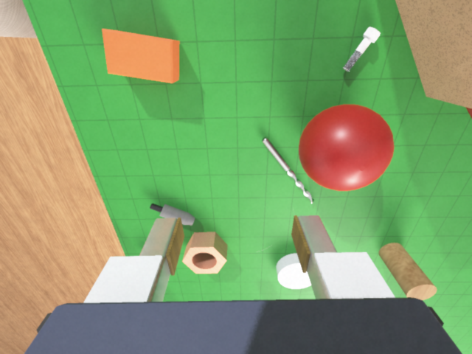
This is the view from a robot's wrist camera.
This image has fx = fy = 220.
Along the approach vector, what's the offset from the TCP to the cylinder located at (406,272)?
~3.9 cm
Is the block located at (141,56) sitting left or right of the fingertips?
Left
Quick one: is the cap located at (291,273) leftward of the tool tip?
No
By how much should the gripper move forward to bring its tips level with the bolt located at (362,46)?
~6.9 cm
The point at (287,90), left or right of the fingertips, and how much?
3.7 cm to the right
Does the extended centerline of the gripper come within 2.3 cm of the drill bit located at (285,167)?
No
